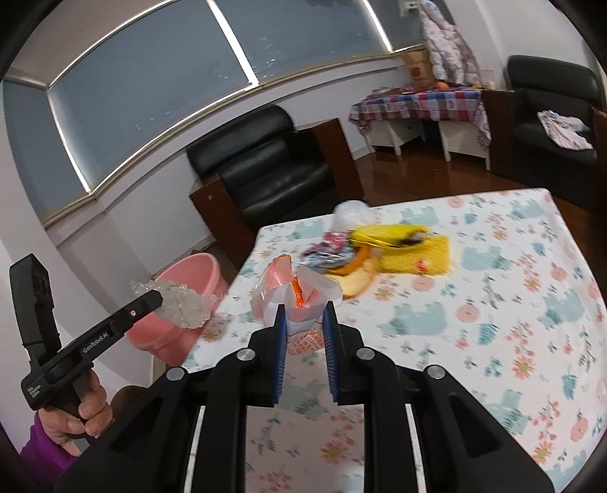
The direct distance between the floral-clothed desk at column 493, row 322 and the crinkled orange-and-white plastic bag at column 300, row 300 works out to 0.18 meters.
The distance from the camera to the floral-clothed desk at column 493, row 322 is 0.15 meters.
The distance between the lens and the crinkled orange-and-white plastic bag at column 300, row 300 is 0.13 meters.
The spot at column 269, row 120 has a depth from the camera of 1.50 meters.
